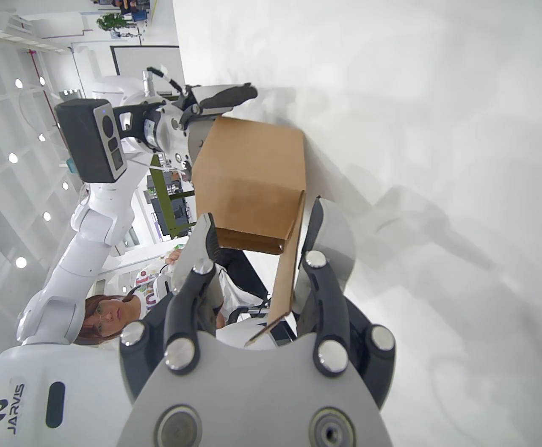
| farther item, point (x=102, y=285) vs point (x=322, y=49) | point (x=102, y=285) |
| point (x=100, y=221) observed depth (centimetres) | 42.1 |
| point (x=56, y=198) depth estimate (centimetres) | 512.5 |
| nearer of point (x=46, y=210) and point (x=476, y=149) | point (x=476, y=149) |
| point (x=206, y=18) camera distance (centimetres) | 30.5 |
